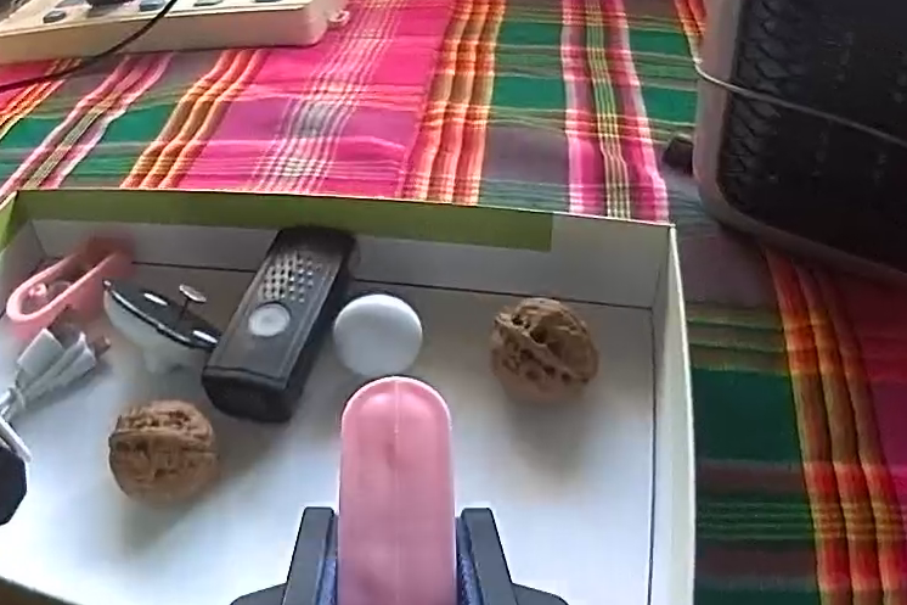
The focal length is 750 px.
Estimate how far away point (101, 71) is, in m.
0.42
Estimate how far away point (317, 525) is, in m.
0.11
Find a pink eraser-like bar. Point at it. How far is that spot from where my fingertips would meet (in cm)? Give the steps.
Where the fingertips would meet: at (395, 549), depth ≈ 12.9 cm
Pink eraser-like bar: at (396, 474), depth ≈ 11.1 cm
Forward = object depth − fingertip depth = 11.1 − 12.9 = -1.8 cm
Right of the fingertips ≈ 0.0 cm
Down from the fingertips ≈ -1.7 cm
Distance = √(forward² + right² + down²) = √((-1.8)² + 0.0² + (-1.7)²) = 2.5 cm
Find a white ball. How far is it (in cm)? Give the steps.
Pixel: (377, 331)
Edge pixels: (333, 343), (422, 327)
Apparent size = √((422 − 333)² + (343 − 327)²) = 90 px
Actual size ≈ 2.6 cm
Distance = focal length × actual size / apparent size = 750 × 2.6 / 90 = 21.7 cm
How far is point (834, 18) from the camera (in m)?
0.18
